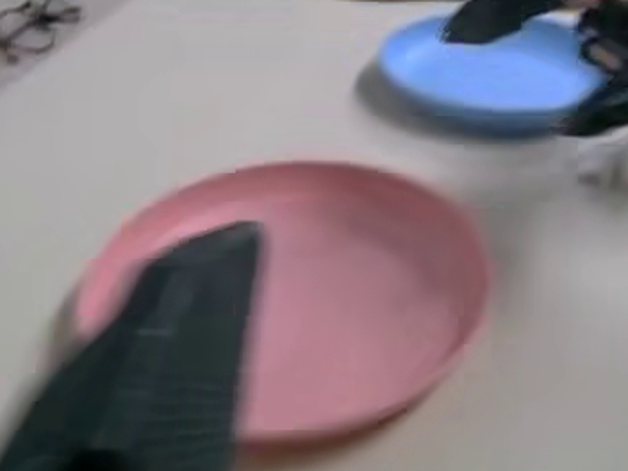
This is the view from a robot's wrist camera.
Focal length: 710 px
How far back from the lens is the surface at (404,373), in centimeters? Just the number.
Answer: 30.3
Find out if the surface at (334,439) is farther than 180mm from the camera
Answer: yes
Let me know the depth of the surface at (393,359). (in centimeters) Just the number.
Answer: 31.2
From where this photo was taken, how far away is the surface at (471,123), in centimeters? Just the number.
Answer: 48.3
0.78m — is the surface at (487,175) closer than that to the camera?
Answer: yes
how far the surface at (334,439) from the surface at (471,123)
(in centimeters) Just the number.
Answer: 27.1
